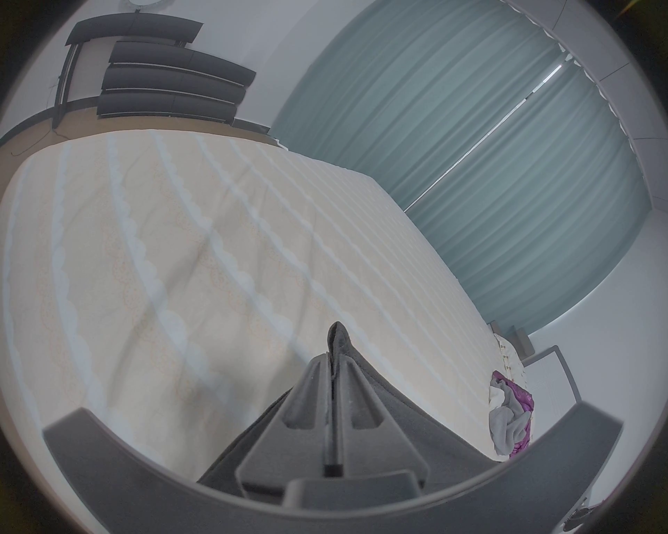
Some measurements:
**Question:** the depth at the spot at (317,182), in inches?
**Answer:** 17.7 inches from the camera.

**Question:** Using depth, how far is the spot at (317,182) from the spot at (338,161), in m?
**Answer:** About 1.213 meters.

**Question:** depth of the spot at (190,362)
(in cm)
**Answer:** About 10.0 centimeters from the camera.

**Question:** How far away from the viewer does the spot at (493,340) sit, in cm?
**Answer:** Approximately 90.3 centimeters.

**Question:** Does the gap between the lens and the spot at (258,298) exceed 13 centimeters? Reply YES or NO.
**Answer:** YES

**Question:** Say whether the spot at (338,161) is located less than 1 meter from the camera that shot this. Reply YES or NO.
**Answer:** NO

